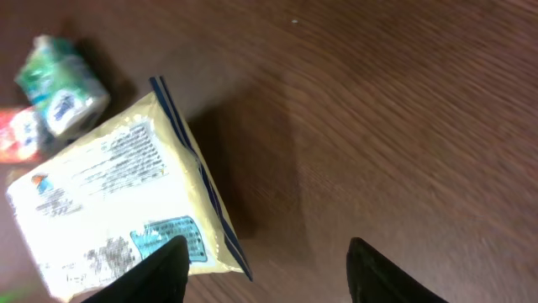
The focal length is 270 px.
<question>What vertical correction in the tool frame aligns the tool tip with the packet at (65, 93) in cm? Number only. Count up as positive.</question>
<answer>+2.3</answer>
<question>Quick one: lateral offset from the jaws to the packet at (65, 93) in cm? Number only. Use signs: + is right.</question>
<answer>-16.3</answer>
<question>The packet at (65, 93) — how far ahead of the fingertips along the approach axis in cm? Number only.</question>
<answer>14.5</answer>
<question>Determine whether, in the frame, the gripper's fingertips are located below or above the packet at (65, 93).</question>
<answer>below</answer>
